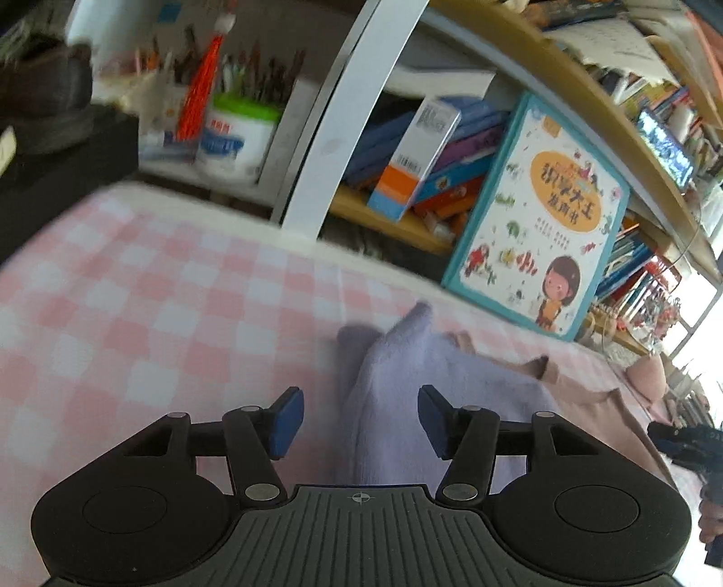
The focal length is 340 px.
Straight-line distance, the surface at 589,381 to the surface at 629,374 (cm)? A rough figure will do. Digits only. 22
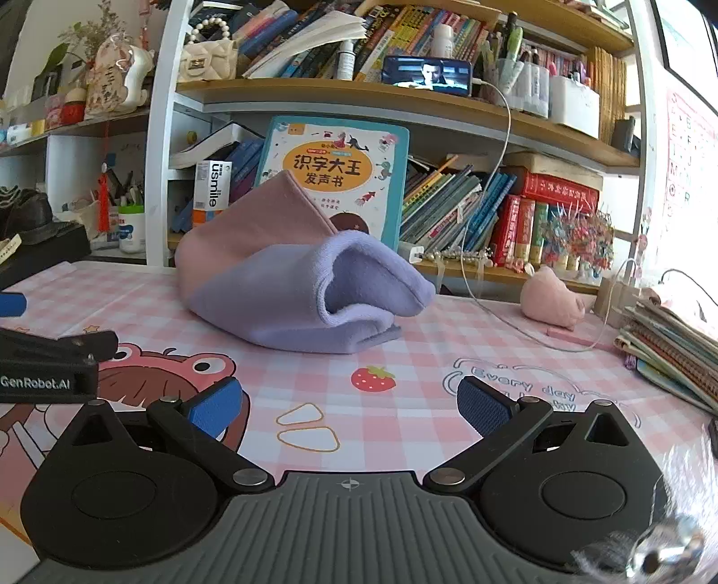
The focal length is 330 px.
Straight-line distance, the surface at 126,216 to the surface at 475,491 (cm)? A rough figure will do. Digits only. 73
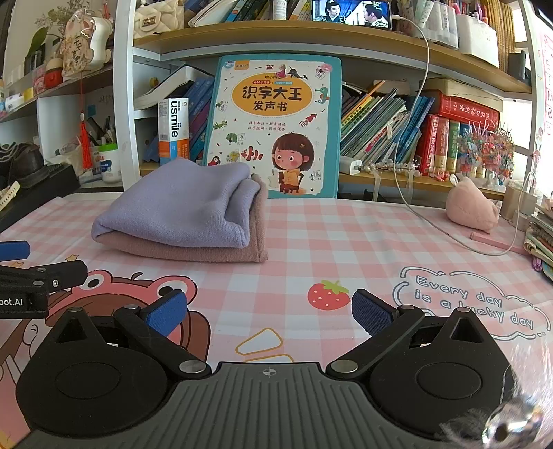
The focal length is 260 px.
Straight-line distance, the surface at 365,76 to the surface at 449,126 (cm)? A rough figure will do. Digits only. 24
